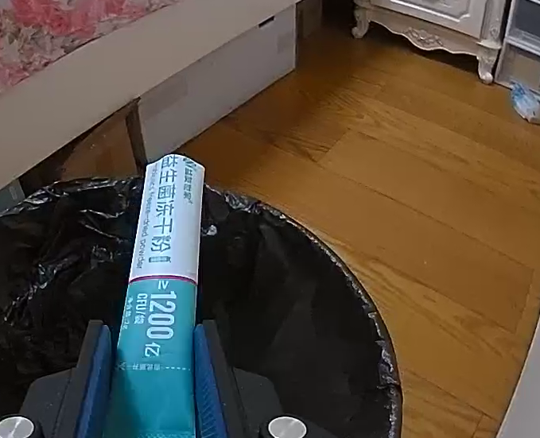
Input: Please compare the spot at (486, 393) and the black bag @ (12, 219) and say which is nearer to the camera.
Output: black bag @ (12, 219)
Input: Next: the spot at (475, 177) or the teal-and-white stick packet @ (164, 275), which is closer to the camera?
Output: teal-and-white stick packet @ (164, 275)
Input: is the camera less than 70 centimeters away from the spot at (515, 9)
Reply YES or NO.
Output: NO
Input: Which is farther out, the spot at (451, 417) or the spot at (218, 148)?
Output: spot at (218, 148)
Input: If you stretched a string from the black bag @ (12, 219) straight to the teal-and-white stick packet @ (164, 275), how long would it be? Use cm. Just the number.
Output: 18.4
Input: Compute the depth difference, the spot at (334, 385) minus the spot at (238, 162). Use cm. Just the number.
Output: -93.0
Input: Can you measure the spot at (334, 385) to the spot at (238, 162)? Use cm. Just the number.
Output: 96.1
